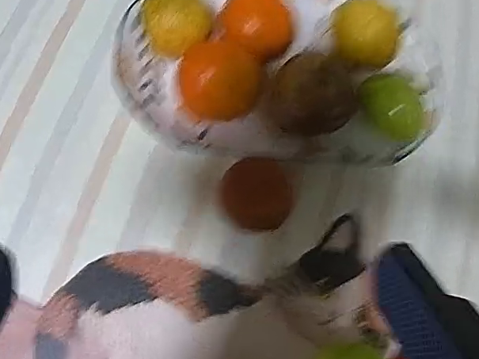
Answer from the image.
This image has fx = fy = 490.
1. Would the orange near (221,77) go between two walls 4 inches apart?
yes
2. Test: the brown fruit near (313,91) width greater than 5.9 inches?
no
